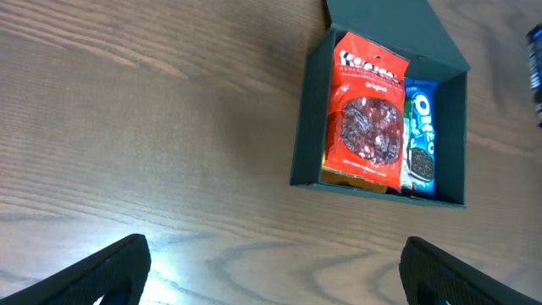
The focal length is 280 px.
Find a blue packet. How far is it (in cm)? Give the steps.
Pixel: (418, 88)
Edge pixels: (409, 138), (436, 138)
Span in the image = 436 - 409 = 27 px
Actual span ~ 3.7 cm
Distance = focal length * actual span / span in the image = 280 * 3.7 / 27 = 38.4 cm
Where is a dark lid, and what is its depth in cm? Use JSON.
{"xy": [400, 24], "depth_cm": 36.7}
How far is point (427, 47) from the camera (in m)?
0.353
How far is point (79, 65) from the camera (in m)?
0.311
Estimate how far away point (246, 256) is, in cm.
33.1
